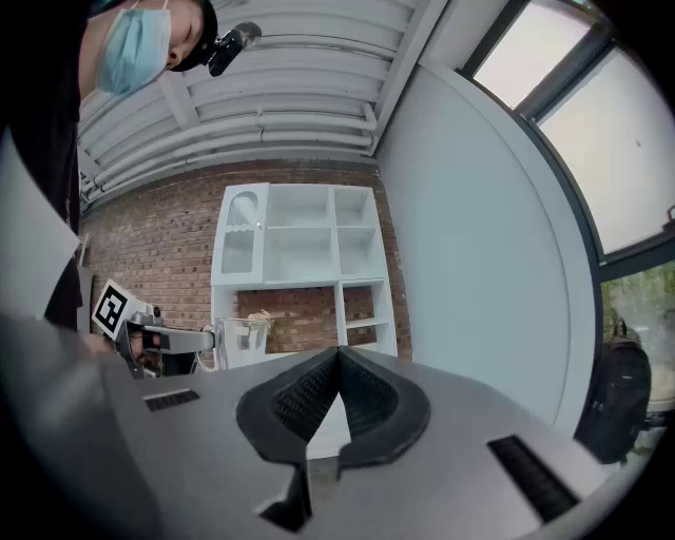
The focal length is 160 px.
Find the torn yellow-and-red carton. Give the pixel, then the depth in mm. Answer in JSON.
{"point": null, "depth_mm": null}
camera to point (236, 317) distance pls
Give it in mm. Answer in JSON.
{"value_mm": 1007}
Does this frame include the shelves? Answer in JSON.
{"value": true}
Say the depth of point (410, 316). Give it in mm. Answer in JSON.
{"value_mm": 1209}
